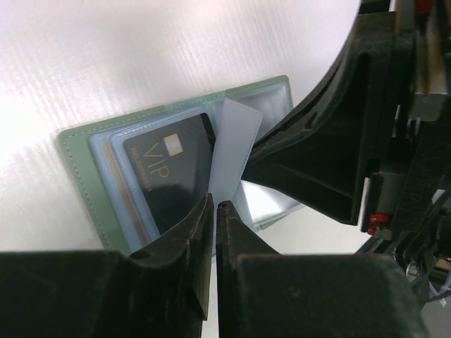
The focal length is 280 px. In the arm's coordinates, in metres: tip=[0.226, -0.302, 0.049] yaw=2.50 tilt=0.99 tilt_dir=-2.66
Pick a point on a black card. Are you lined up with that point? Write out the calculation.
Black card: pixel (172, 170)
Spot straight below the gripper: (189, 200)
Error right in the image ≈ -0.017 m
Error up in the image ≈ 0.021 m
Image right, in the arm's axes = (cos(yaw), sin(yaw)) = (cos(2.50), sin(2.50)) = (-0.801, 0.598)
Image up, in the arm's axes = (-sin(yaw), cos(yaw)) = (-0.598, -0.801)
Move = error right × image right + error up × image up = -0.017 × (-0.801, 0.598) + 0.021 × (-0.598, -0.801) = (0.001, -0.027) m
Target = tip + move = (0.226, -0.302) + (0.001, -0.027) = (0.227, -0.329) m
Distance to move = √(0.001² + (-0.027)²) = 0.027 m
Lined up (within 0.02 m)? 0.027 ≥ 0.02, so no
